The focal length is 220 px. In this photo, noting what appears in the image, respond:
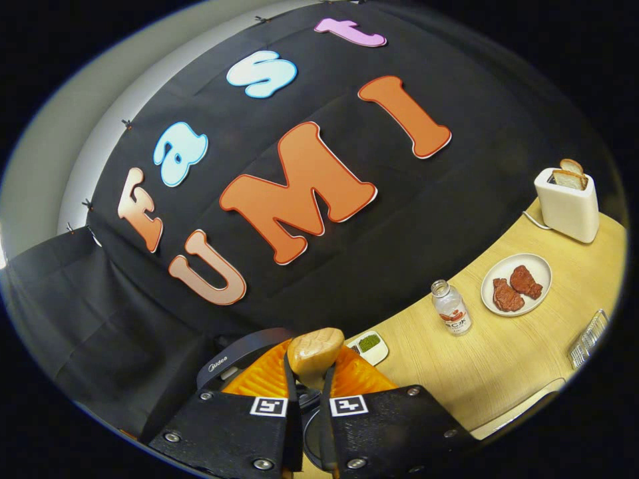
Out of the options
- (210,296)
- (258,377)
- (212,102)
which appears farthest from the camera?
(210,296)

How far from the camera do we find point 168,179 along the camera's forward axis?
0.562 metres

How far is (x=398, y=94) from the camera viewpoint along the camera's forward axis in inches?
17.80

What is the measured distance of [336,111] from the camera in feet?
1.596

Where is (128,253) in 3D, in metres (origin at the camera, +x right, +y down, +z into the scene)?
(-0.865, 0.069, 0.671)

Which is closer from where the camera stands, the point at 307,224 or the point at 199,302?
the point at 307,224

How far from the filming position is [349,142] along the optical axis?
1.695 ft

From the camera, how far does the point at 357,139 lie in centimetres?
51.3

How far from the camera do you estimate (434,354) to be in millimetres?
405

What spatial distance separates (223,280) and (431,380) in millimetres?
721

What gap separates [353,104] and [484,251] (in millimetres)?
691

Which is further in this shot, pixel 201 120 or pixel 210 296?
pixel 210 296

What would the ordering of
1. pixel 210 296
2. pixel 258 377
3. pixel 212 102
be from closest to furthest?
pixel 258 377
pixel 212 102
pixel 210 296

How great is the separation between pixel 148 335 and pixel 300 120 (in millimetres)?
1037

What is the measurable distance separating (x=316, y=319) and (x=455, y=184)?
69.4 cm

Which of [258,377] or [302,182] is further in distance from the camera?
[302,182]

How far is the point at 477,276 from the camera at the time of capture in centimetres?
51.4

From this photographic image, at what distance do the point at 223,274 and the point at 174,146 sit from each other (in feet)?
1.762

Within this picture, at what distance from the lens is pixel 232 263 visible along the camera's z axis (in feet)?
2.115

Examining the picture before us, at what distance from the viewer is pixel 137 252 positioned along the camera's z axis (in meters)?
0.675

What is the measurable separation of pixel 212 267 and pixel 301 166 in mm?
482

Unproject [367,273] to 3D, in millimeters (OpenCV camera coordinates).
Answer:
(148, 117, 643)

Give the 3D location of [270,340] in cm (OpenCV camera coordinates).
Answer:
(-5.4, 13.1, 21.2)
